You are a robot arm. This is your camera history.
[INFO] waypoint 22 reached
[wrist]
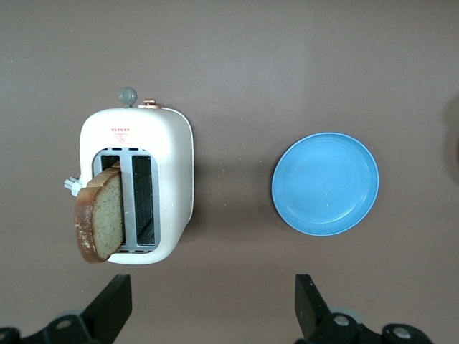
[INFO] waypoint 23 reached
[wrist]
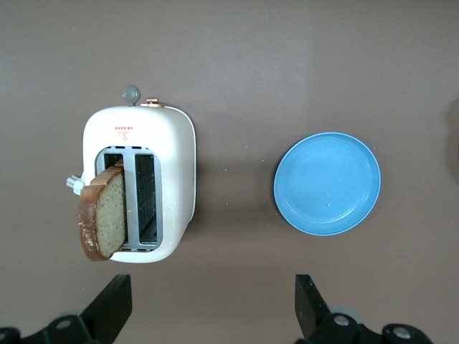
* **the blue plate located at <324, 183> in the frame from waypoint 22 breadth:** 19.8 centimetres
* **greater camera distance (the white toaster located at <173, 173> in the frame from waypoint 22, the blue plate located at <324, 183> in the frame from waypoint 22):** The blue plate
